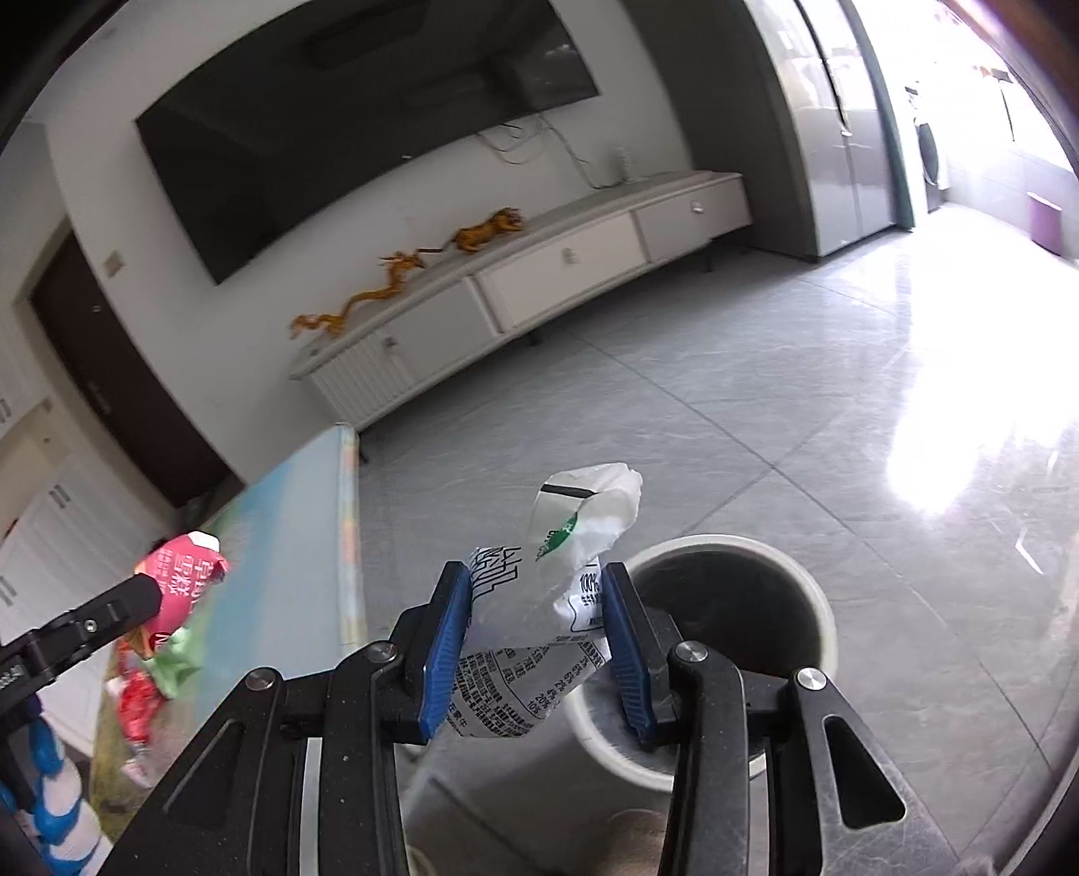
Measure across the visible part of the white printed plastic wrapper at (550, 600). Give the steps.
True span ≈ 3.6 cm
Opposite edges: (473, 585), (600, 610)
Span in the image = √((600 - 473)² + (610 - 585)²) = 129 px
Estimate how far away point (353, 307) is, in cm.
124.1
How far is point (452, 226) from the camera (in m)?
1.283
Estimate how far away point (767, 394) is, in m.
0.862
